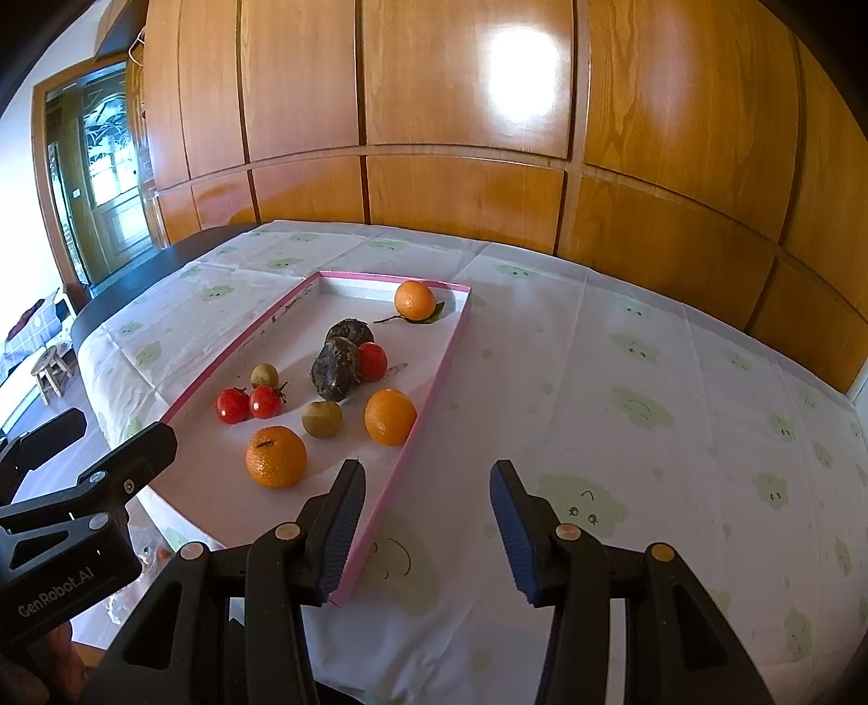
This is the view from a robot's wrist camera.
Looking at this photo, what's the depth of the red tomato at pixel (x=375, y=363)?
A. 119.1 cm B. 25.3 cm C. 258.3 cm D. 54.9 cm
B
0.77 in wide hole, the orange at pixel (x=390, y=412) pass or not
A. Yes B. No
B
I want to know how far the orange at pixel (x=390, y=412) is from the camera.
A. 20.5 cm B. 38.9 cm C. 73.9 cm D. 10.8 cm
A
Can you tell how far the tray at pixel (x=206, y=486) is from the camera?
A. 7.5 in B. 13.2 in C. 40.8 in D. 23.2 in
A
